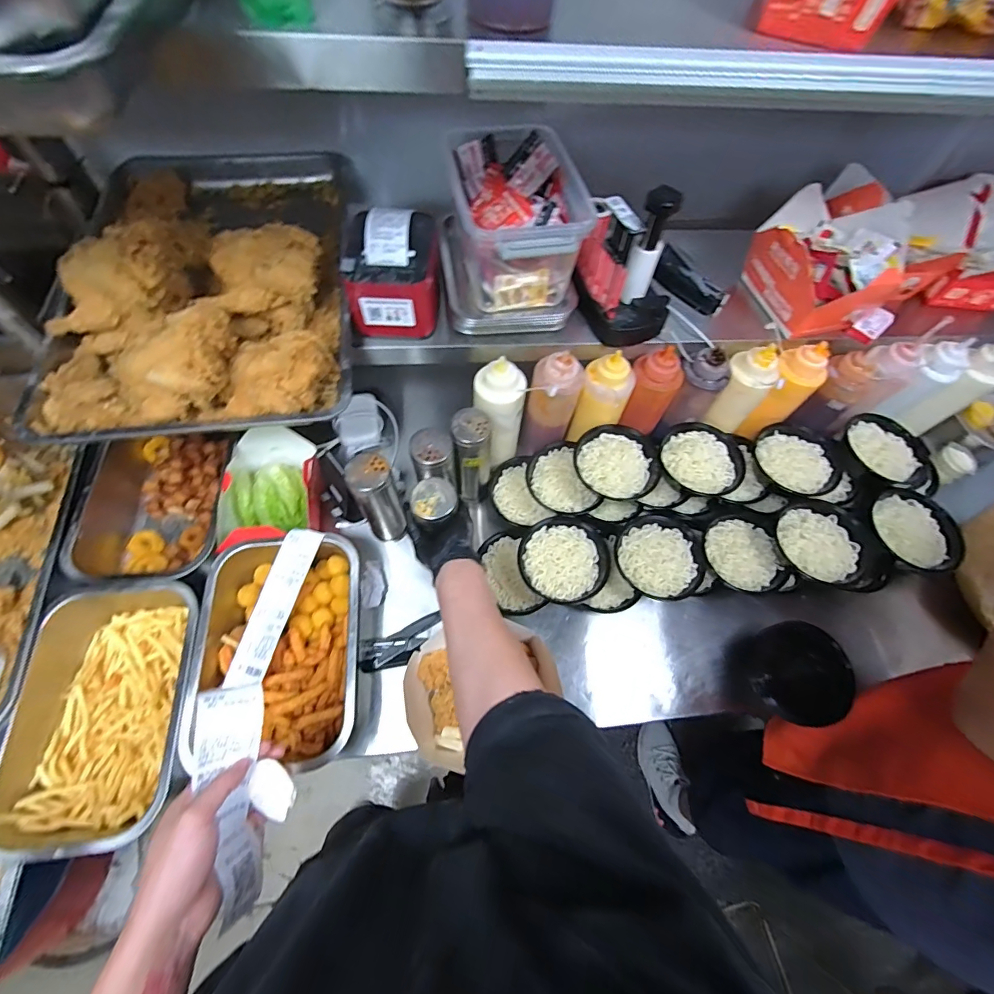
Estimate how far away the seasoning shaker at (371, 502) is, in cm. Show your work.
Opposite edges: (362, 452), (390, 541)
Actual size ≈ 14.5 cm
Size in the image = sqrt((390 - 362)^2 + (541 - 452)^2) = 93 px
Focal length ≈ 460 px
Depth = focal length * actual size / size in the image = 460 * 14.5 / 93 = 71.7 cm
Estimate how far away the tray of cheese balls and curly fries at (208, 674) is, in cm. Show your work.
Opposite edges: (284, 540), (284, 762)
Actual size ≈ 31.8 cm
Size in the image = 762 - 540 = 222 px
Depth = focal length * actual size / size in the image = 460 * 31.8 / 222 = 65.9 cm
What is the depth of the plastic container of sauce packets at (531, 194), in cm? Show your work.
Opposite edges: (522, 127), (522, 310)
Actual size ≈ 27.0 cm
Size in the image = 310 - 127 = 183 px
Depth = focal length * actual size / size in the image = 460 * 27.0 / 183 = 67.9 cm
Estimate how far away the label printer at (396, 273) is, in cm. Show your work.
Opposite edges: (389, 208), (389, 338)
Actual size ≈ 18.9 cm
Size in the image = 338 - 208 = 130 px
Depth = focal length * actual size / size in the image = 460 * 18.9 / 130 = 66.9 cm
